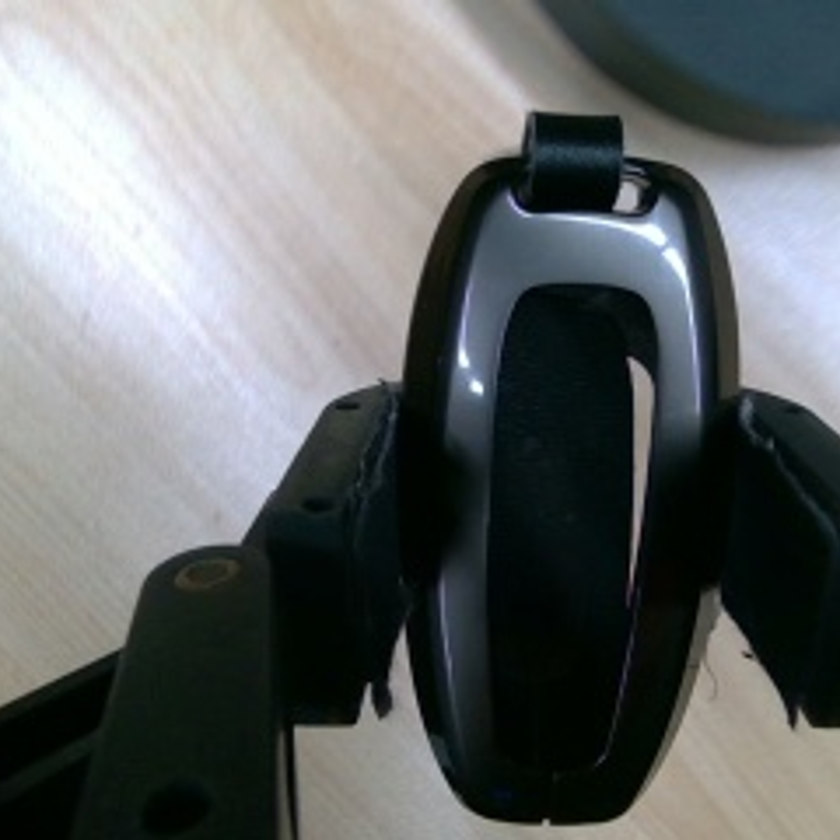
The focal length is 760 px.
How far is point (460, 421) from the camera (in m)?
0.080
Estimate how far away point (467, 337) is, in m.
0.079
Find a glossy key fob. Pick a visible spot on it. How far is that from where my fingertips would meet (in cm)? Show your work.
Where the fingertips would meet: pixel (556, 463), depth ≈ 11.2 cm
Glossy key fob: pixel (572, 358), depth ≈ 8.1 cm
Forward = object depth − fingertip depth = 8.1 − 11.2 = -3.1 cm
Right of the fingertips ≈ -0.1 cm
Down from the fingertips ≈ -1.3 cm
Total distance = √(forward² + right² + down²) = √((-3.1)² + (-0.1)² + (-1.3)²) = 3.4 cm
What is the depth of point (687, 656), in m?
0.088
